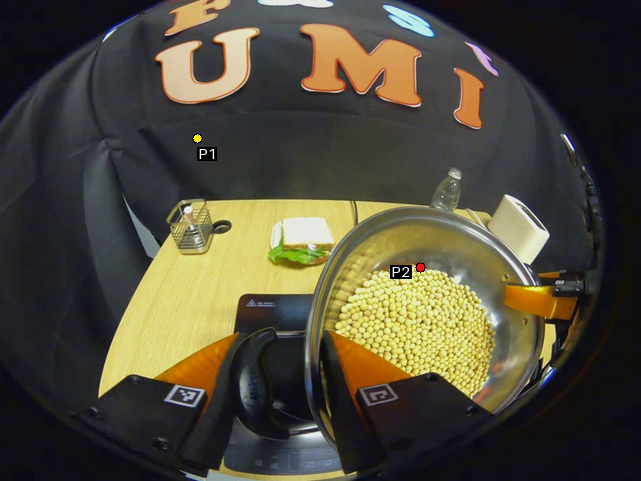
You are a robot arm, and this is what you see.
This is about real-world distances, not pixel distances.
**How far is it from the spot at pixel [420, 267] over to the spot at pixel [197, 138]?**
About 60.0 centimetres

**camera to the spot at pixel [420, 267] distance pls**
About 21.1 centimetres

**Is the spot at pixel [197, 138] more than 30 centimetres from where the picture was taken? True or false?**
True

